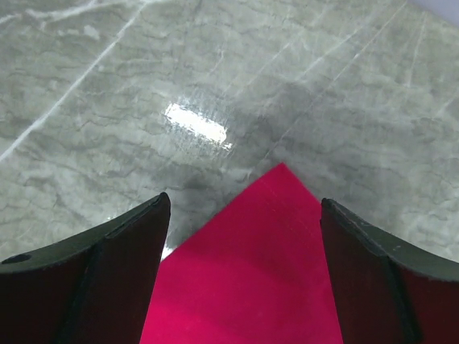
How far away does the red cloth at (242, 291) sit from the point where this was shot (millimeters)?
178 mm.
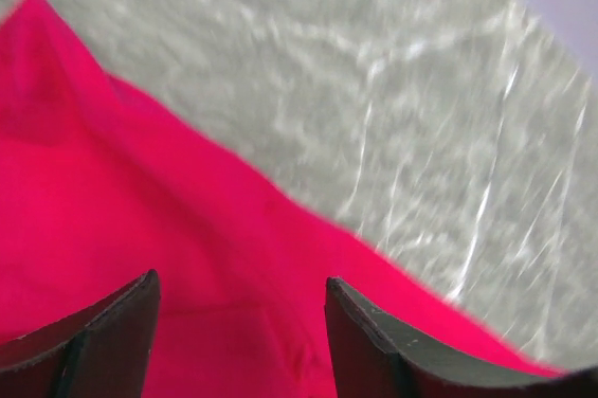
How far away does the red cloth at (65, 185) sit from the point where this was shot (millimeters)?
214 mm.
